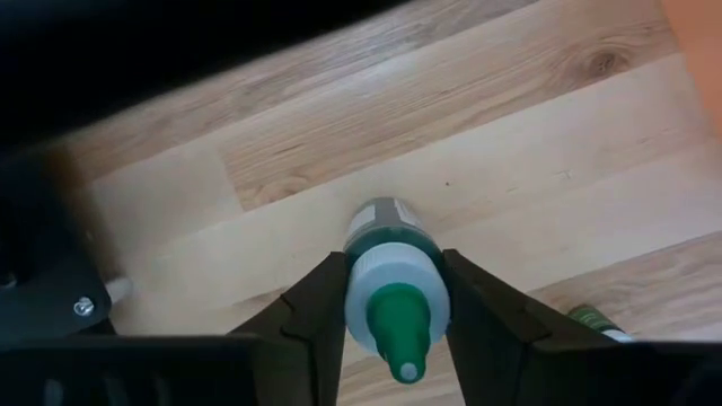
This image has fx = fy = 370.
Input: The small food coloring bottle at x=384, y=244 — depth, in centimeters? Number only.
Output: 10.0
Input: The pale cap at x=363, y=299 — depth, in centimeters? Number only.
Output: 9.0
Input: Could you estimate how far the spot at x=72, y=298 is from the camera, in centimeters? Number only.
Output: 18.2
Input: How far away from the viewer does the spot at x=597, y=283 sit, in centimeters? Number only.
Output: 18.0
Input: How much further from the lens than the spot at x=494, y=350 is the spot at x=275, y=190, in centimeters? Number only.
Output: 11.7
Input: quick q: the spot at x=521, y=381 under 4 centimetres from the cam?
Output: no
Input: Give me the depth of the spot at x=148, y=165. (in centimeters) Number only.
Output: 19.1
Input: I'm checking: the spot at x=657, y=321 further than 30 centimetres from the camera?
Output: no
